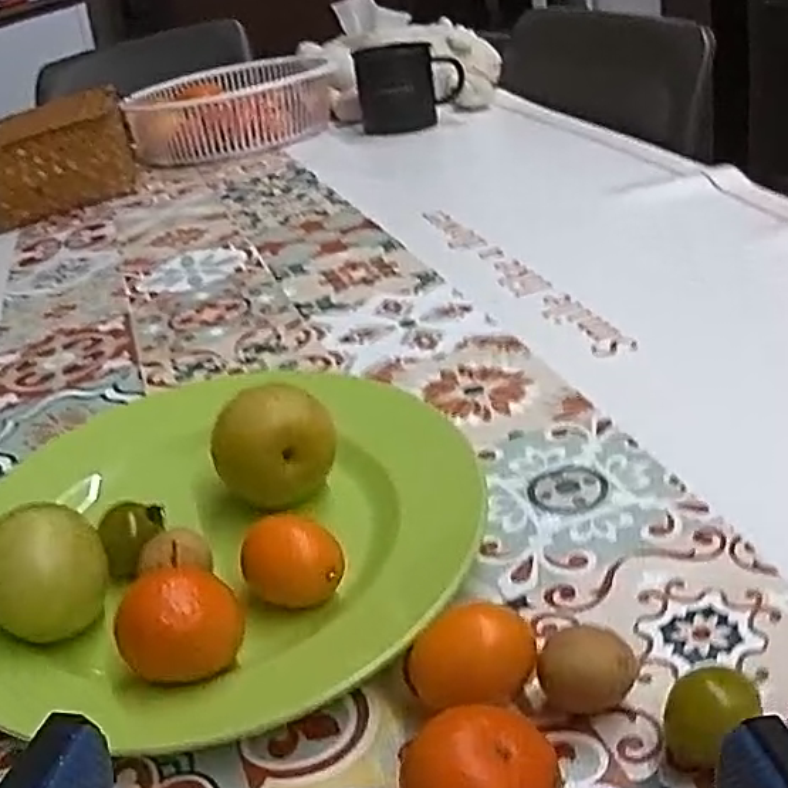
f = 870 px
between the green plate and the kiwi which is further from camera the green plate
Set the gripper width for the kiwi: how wide is it? Write numbers in words. three centimetres
From where this photo was taken, how far away is the long table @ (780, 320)? Write numbers in words. forty-four centimetres
I want to know how far the kiwi @ (588, 666) is from the green plate @ (408, 520). Write numbers in words. ten centimetres
